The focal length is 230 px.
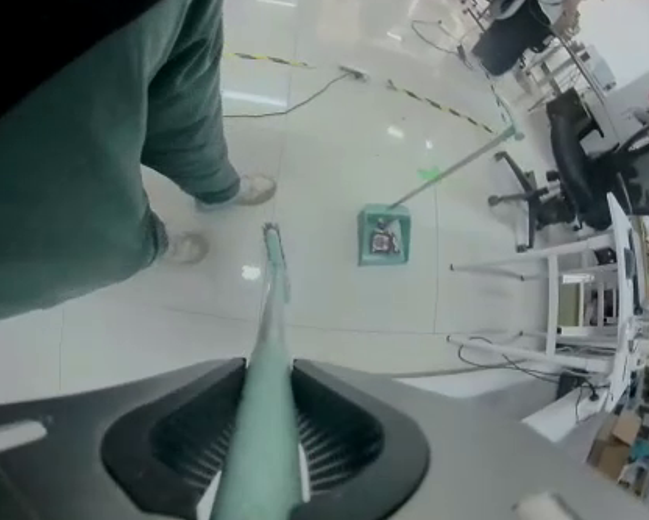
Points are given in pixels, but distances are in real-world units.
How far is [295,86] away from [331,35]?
1.947 feet

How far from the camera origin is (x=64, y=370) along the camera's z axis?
1.759ft

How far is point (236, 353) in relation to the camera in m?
0.789

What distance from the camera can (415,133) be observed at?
1206 mm

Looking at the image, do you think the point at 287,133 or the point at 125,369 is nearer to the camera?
the point at 125,369

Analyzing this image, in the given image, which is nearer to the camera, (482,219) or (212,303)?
(212,303)

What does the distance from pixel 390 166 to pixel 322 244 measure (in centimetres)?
53.8

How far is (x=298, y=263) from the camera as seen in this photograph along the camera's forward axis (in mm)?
904

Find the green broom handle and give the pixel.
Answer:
(259,383)

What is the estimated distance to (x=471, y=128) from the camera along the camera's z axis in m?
1.404

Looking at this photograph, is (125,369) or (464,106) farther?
(464,106)

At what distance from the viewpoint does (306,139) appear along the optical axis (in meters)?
0.981

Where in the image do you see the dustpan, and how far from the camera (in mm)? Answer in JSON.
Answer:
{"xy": [368, 236], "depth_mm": 999}

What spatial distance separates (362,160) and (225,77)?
77.9 centimetres

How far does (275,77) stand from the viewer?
975mm

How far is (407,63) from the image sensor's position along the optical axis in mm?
1314

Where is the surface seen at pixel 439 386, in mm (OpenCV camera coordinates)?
(461, 484, 857)

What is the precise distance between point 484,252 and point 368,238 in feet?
2.497

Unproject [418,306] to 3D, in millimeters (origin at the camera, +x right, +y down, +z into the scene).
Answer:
(428, 209, 1063)
